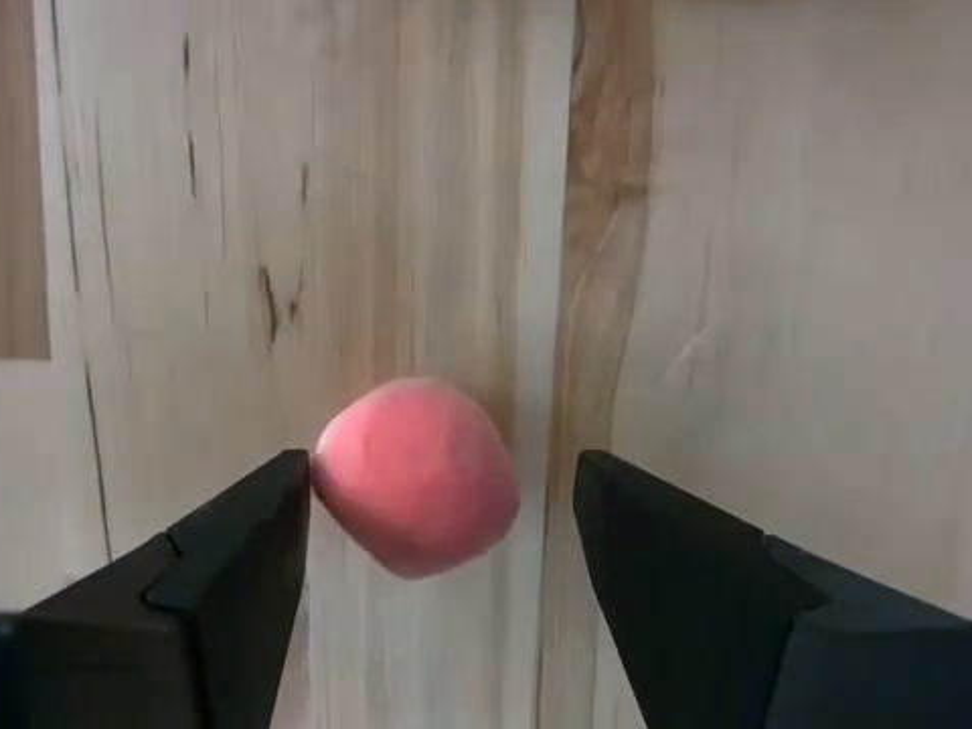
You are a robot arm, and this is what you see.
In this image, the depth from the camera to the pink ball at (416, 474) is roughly 10.3 centimetres.
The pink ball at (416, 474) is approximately 2.9 centimetres in width.
